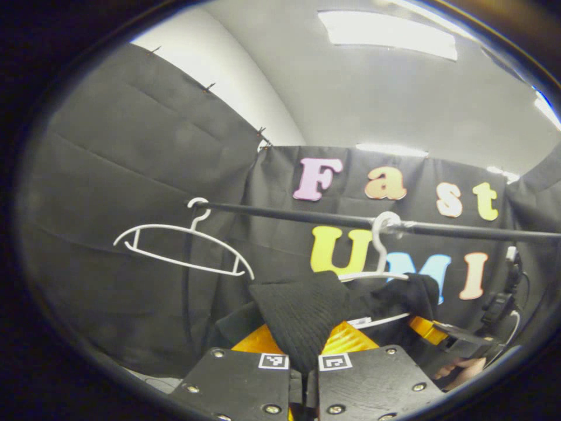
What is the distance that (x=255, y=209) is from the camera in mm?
357

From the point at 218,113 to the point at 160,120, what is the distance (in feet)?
1.445

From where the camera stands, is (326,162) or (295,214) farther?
(326,162)

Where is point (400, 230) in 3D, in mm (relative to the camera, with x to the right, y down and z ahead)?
(163, 30, 218)

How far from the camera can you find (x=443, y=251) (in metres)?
0.562

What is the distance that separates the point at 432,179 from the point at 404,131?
1.837 m

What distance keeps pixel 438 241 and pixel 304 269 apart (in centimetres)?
64.2

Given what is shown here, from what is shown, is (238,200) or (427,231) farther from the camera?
(238,200)

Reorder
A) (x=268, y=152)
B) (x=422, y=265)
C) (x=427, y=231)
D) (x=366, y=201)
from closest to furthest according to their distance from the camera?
(x=427, y=231)
(x=422, y=265)
(x=366, y=201)
(x=268, y=152)

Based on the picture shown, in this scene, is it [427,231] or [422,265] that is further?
[422,265]

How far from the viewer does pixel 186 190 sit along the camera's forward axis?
0.874m

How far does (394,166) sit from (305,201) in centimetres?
56.9

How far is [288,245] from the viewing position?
0.914m

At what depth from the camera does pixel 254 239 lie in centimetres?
102.2

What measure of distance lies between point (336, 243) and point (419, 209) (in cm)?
45.7

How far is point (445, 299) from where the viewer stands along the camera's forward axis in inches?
17.80

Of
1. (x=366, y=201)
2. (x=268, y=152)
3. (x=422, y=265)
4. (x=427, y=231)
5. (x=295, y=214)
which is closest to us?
(x=427, y=231)

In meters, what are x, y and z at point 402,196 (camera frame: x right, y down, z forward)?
(0.611, -0.083, 0.797)

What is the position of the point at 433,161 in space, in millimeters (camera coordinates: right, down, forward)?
(836, -325, 747)

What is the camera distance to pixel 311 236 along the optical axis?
886 millimetres

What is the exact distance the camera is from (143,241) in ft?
2.159

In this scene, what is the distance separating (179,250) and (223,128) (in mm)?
872

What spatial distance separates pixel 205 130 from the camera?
3.158 ft
